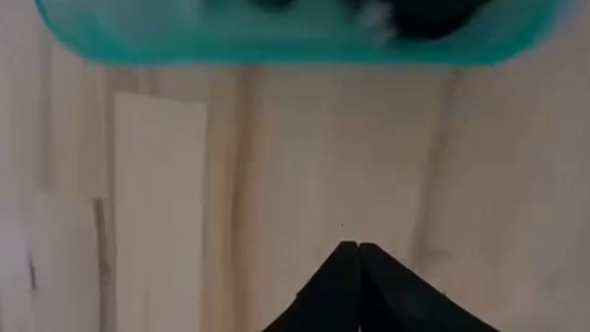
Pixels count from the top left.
Q1. Is the surface at column 138, row 130 in excess of 32 centimetres from the lens? Yes or no?
A1. No

Q2. Measure the straight-line distance from the surface at column 327, row 324 to the surface at column 138, row 130. (Unit: cm) No need to be exact.
A2. 16 centimetres

Q3. Camera-to-surface at column 0, row 37 range? (Unit: cm) No need to be exact.
A3. 20 centimetres

Q4. I need to know which is nearer the camera, the surface at column 500, row 68 or the surface at column 33, row 1.
A4. The surface at column 500, row 68

Q5. Which is at less depth: the surface at column 327, row 324 or the surface at column 138, row 183?
A5. The surface at column 327, row 324

Q6. What's the distance between the surface at column 500, row 68 and the surface at column 455, row 252? (Unit: cm) No need to be exact.
A6. 8 centimetres

